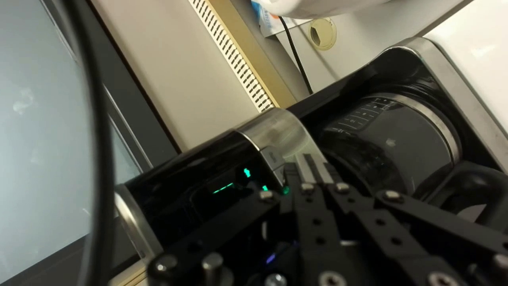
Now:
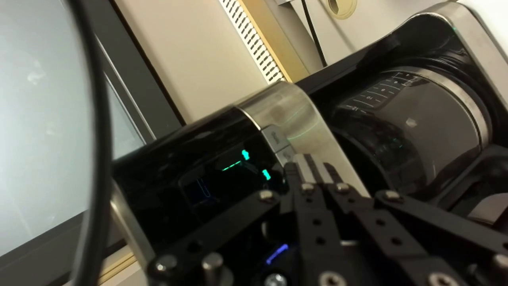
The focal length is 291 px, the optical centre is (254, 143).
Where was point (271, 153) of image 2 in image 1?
[269, 171]
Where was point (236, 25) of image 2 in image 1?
[226, 57]
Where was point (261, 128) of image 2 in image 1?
[260, 148]
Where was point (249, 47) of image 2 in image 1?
[239, 76]
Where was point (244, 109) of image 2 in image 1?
[243, 132]
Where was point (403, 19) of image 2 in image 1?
[378, 51]
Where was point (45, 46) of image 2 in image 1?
[43, 79]
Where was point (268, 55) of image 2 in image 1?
[257, 83]
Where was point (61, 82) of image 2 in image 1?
[57, 112]
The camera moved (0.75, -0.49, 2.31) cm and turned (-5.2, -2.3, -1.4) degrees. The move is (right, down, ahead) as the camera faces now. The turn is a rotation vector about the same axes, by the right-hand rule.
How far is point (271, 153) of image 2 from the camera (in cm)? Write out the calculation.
In image 1: (269, 171)
Lens distortion: small
With the camera's turn undone = (269, 171) rotated by (5.2, 2.3, 1.4) degrees = (280, 145)
Parallax in x = 280 - 271 = 9 px, too small to triangulate
Depth ≈ 17.4 cm
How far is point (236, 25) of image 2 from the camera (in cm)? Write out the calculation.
In image 1: (226, 57)
Lens distortion: small
With the camera's turn undone = (226, 57) rotated by (5.2, 2.3, 1.4) degrees = (240, 27)
Parallax in x = 240 - 236 = 4 px, too small to triangulate
Depth ≈ 64.9 cm
